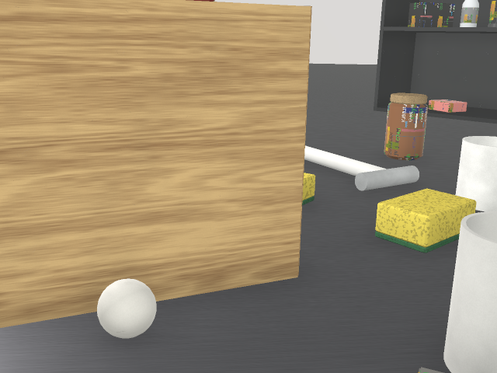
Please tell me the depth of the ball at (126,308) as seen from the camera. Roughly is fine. about 38 cm
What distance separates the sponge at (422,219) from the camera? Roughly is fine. about 57 cm
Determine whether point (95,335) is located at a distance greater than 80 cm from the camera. no
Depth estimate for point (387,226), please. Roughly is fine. about 60 cm
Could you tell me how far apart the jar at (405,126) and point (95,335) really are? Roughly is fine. about 76 cm
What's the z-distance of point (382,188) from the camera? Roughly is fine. about 82 cm
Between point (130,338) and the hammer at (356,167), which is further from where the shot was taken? the hammer at (356,167)
